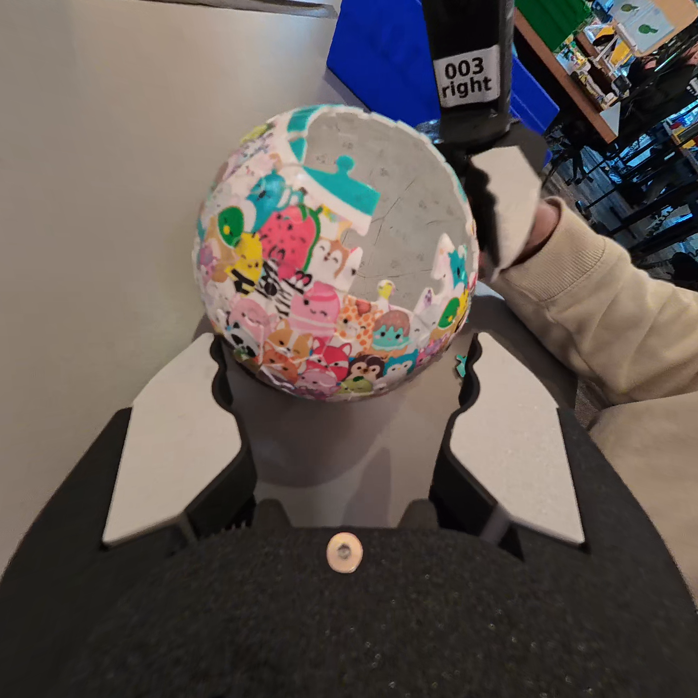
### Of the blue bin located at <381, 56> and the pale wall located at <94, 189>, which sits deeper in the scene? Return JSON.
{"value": "blue bin"}

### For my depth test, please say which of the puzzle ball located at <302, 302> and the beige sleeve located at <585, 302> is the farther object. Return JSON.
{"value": "beige sleeve"}

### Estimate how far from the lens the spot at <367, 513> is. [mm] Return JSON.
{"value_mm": 181}

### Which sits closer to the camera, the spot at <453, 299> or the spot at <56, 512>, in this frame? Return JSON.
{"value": "spot at <56, 512>"}

